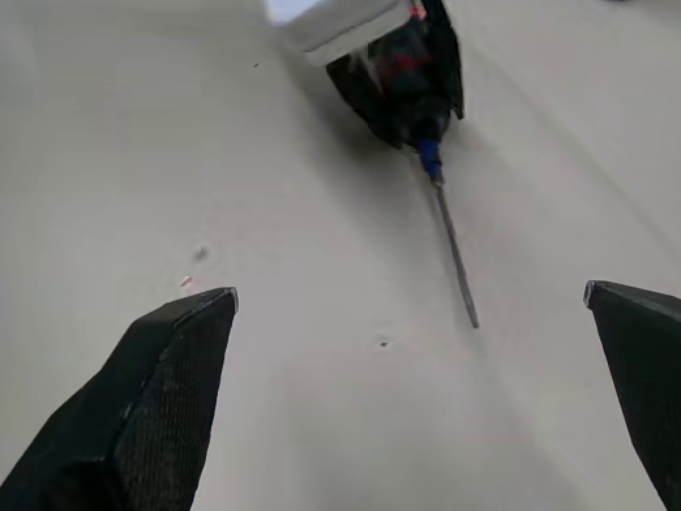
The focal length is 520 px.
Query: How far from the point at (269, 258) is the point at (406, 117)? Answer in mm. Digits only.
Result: 98
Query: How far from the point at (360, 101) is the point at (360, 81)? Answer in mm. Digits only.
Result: 10
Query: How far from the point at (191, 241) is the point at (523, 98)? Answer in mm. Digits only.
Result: 215
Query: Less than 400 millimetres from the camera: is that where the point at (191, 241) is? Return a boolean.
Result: True
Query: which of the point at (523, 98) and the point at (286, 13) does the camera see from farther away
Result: point at (523, 98)
